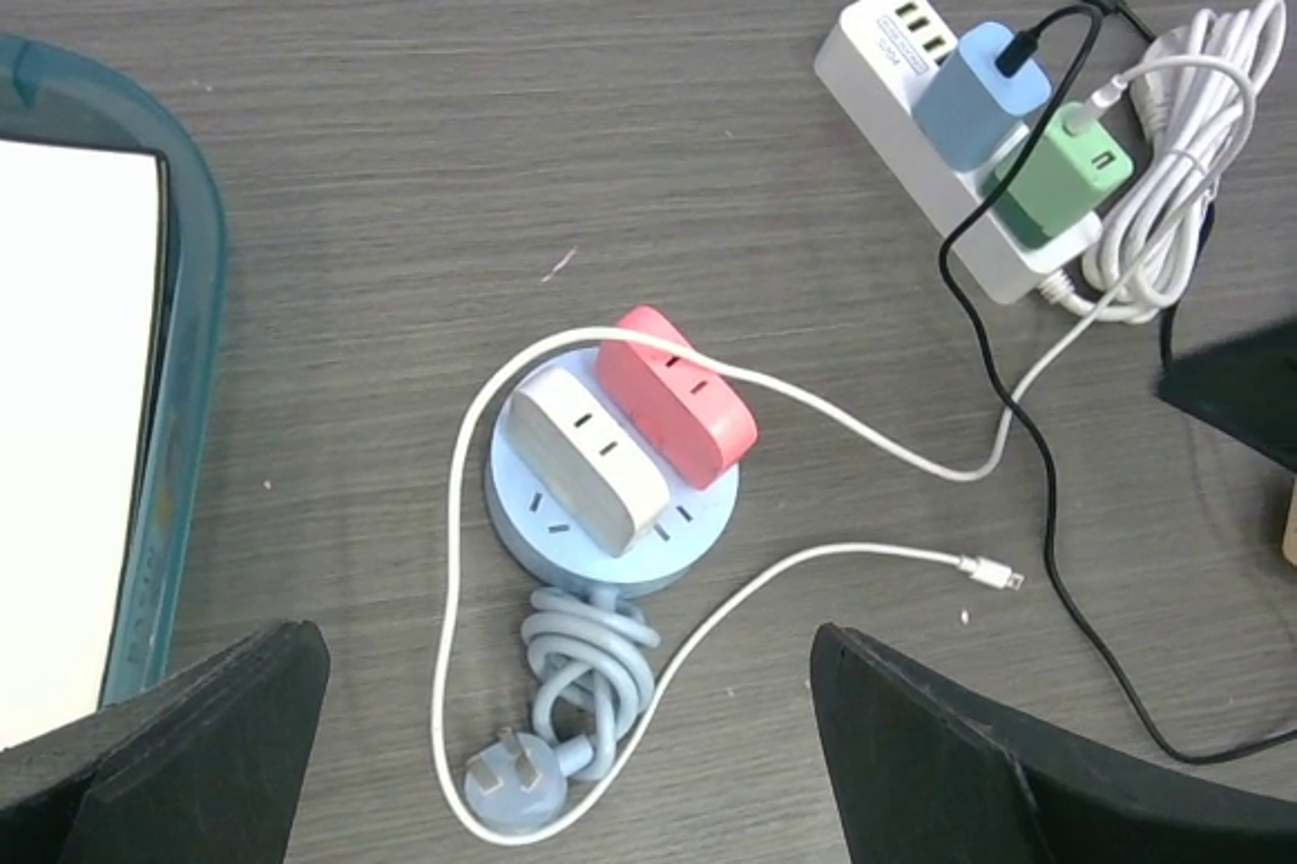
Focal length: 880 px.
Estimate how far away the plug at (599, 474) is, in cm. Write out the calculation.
True size ~ 6.4 cm
Endpoints: (520, 385), (649, 530)
Apparent size = sqrt((649 - 520)**2 + (530 - 385)**2) = 194 px
Distance from the camera = focal length * true size / apparent size = 880 * 6.4 / 194 = 29.0 cm
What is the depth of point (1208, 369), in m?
0.246
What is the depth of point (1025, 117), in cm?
36.4
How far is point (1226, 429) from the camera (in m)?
0.244
